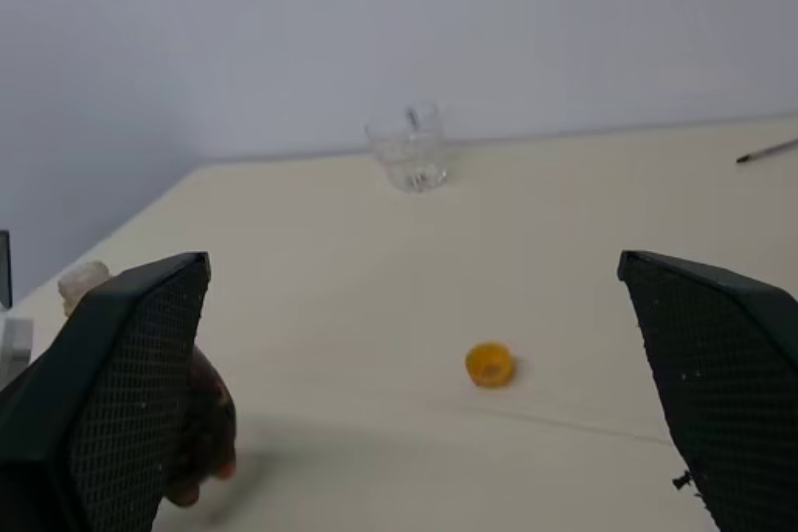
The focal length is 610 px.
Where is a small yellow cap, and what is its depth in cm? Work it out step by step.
Location: (489, 360)
Opposite edges: (466, 365), (514, 365)
Apparent size = 514 - 466 = 48 px
Physical size ~ 3.1 cm
Depth = focal length * physical size / apparent size = 610 * 3.1 / 48 = 39.4 cm
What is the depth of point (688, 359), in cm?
8.4
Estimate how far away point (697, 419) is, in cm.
8.1
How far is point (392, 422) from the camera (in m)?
0.392
